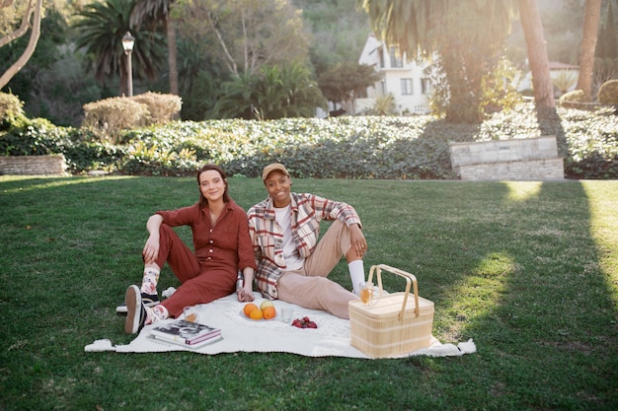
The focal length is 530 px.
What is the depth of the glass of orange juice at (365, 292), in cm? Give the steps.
Edges: (368, 282), (364, 304)
True size ≈ 13.5 cm
Apparent size = √((368 − 364)² + (304 − 282)²) = 22 px
Distance = focal length × true size / apparent size = 530 × 13.5 / 22 = 325.2 cm
